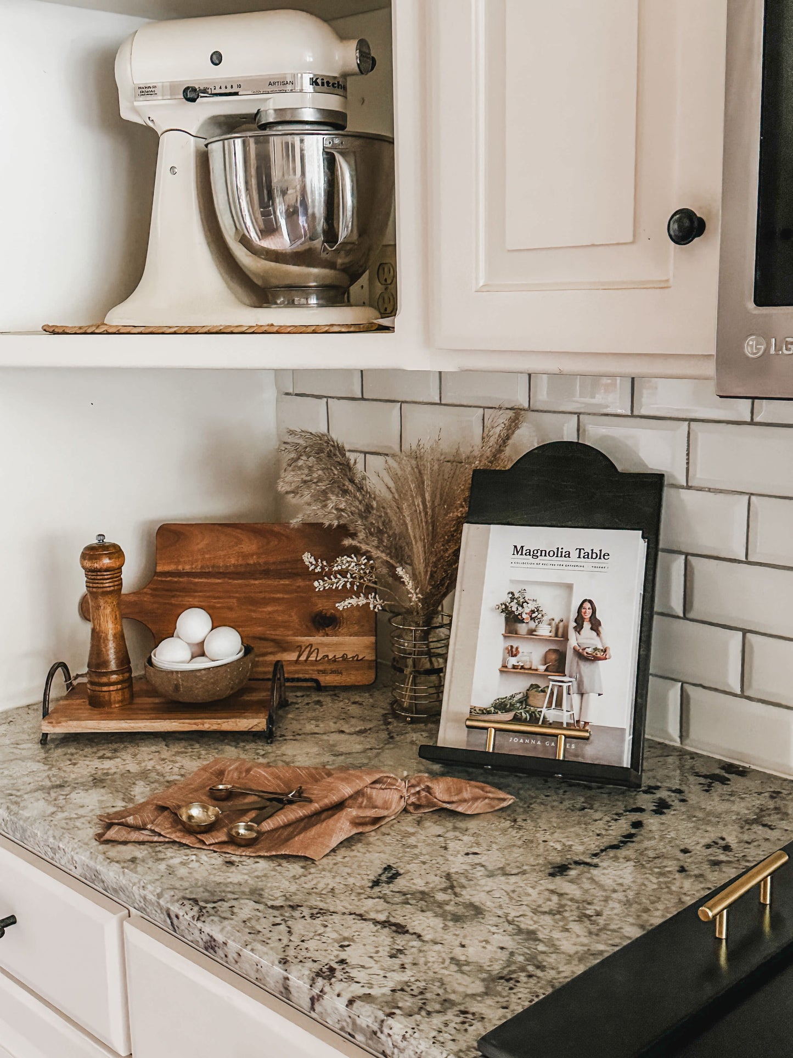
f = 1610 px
What's the z-distance of the black wooden cookbook holder near <571, 505> from the camera? Tell me briefly. 182 cm.
How far do you reckon pixel <512, 258> is from the rust linen napkin near <299, 820>? Tell me briefly. Estimated: 61 cm.
From the camera's point of view, how much farther is the wooden riser tray near <164, 713> than the rust linen napkin near <299, 820>? Tell me briefly. About 26 cm.
the depth at the woven rope trivet? Tell me briefly. Estimated at 175 cm.
